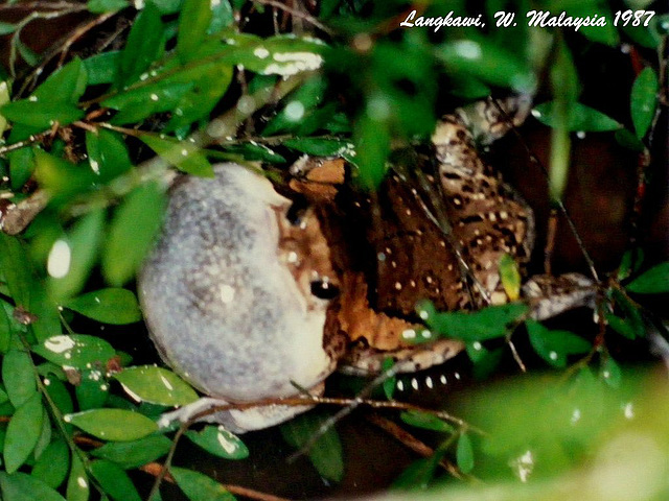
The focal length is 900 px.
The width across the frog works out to 5.3 cm.
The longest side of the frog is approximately 9.5 cm.
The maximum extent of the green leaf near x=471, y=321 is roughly 2.3 cm.
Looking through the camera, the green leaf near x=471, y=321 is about 20.5 cm away.
